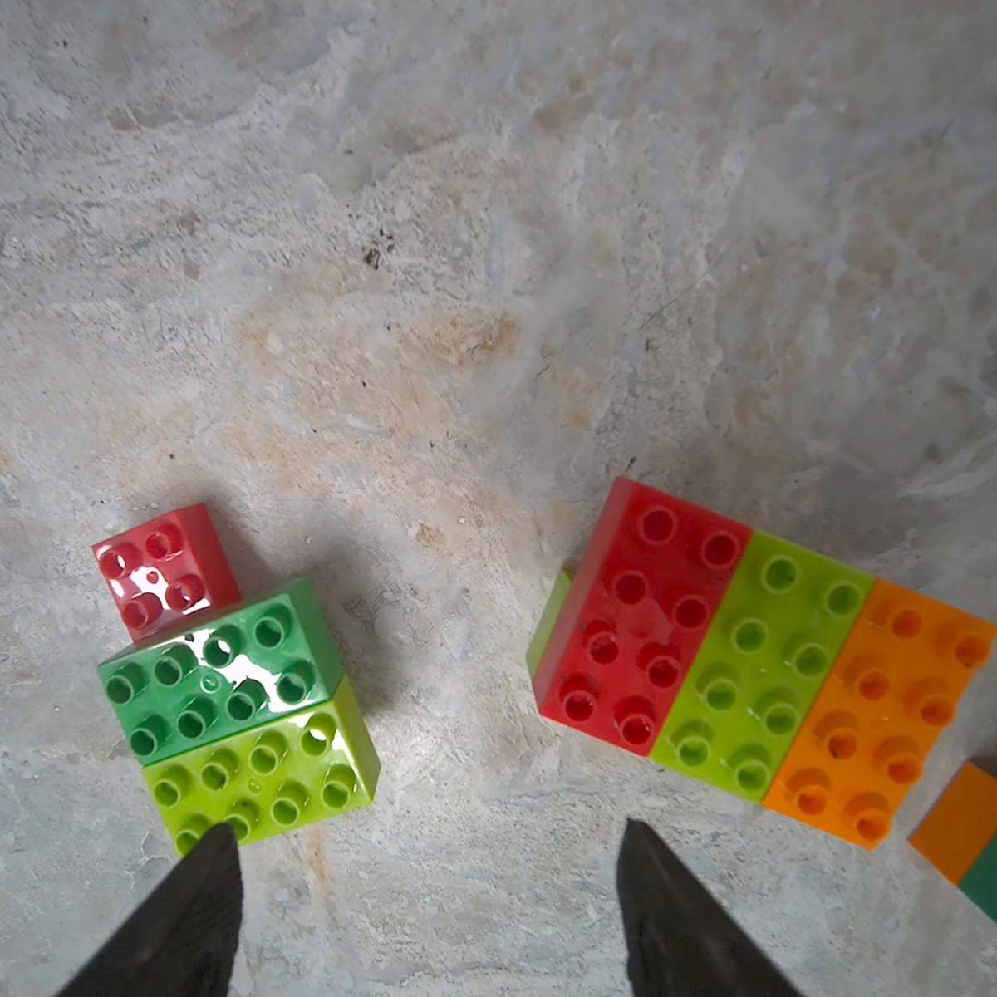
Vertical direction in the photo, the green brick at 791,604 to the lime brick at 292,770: down.
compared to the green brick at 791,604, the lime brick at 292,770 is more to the left in this shot.
